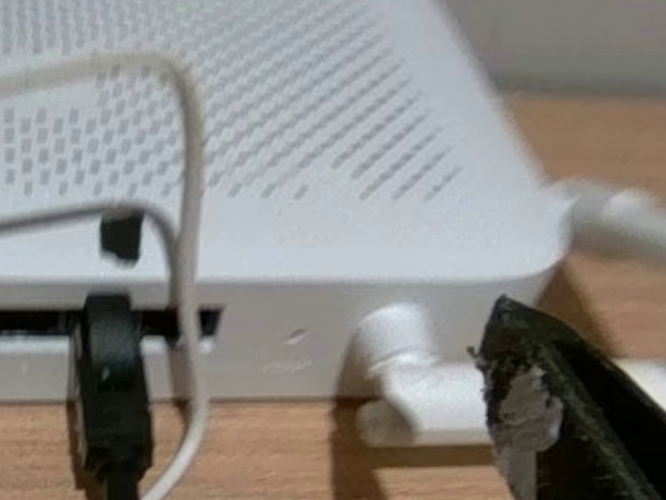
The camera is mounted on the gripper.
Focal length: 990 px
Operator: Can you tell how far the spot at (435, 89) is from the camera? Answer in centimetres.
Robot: 23 cm
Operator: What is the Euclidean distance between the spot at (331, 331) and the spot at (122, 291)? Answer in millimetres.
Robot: 42 mm
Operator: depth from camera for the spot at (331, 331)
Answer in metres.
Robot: 0.19 m
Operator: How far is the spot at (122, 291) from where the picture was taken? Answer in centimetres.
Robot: 18 cm
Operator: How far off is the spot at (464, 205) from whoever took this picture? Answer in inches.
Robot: 8 in
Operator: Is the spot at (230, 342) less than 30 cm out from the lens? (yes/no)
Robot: yes
